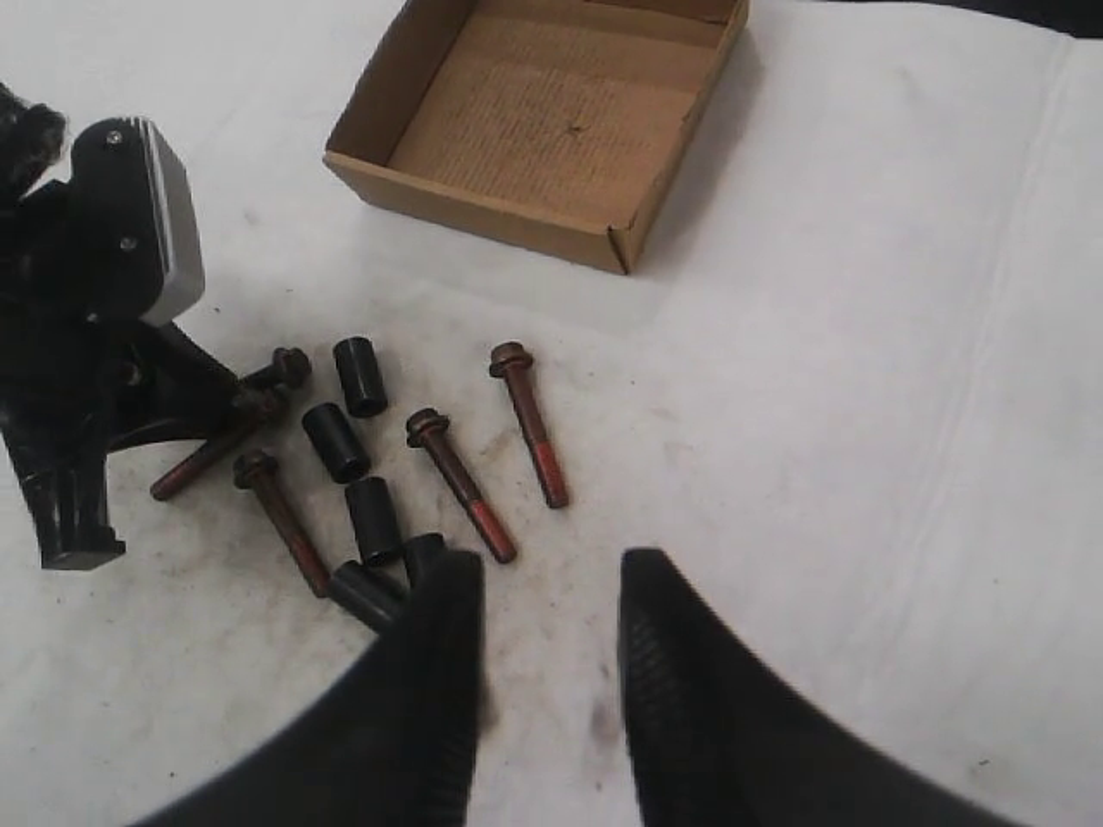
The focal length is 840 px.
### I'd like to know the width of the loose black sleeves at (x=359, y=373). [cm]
Approximately 1.8 cm.

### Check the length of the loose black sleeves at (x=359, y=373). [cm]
Approximately 3.6 cm.

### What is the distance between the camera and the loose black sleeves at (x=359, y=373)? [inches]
Approximately 14.9 in.

